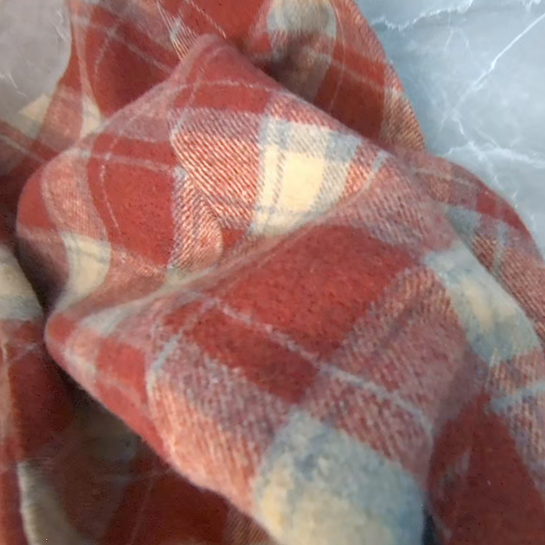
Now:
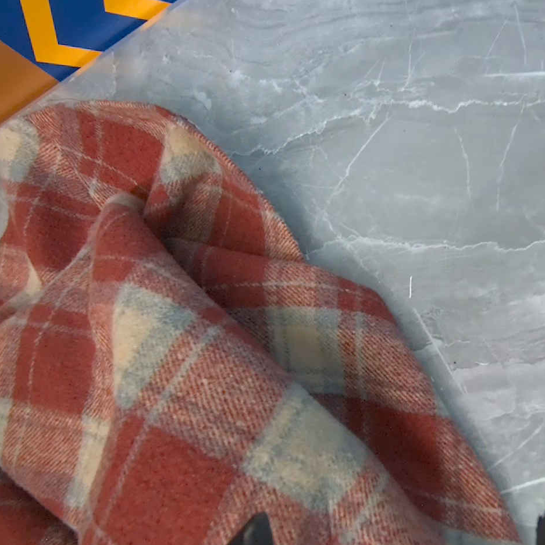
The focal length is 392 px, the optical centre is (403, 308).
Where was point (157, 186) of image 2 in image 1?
[260, 34]
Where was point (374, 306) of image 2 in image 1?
[519, 231]
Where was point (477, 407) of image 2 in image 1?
out of view
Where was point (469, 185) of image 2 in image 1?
out of view
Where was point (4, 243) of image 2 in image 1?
[63, 86]
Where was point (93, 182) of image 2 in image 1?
[176, 24]
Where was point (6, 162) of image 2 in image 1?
out of view
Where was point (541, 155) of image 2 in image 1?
out of view
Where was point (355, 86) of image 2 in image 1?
out of view
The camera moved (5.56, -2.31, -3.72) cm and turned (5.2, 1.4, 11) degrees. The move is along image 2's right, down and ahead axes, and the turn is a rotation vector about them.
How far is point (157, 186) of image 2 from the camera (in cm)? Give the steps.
In image 1: (260, 34)
Lens distortion: small, but non-square pixels can throw off triangulation
Estimated depth ≈ 24.3 cm
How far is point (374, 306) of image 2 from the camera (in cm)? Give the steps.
In image 1: (519, 231)
Lens distortion: small
Without the rotation = (519, 231) rotated by (-5.2, -1.4, -11) degrees = (494, 248)
Shift in x = 494 − 374 = 120 px
Pixels from centre = 494 − 403 = 91 px
Depth = (focal length × move right − pixels from centre × move ahead) ÷ shift = (392 × 5.56 − 91 × (-3.72)) ÷ 120 = (2179.52 − (-338.52)) ÷ 120 = 2518.04 ÷ 120 = 21.0 cm
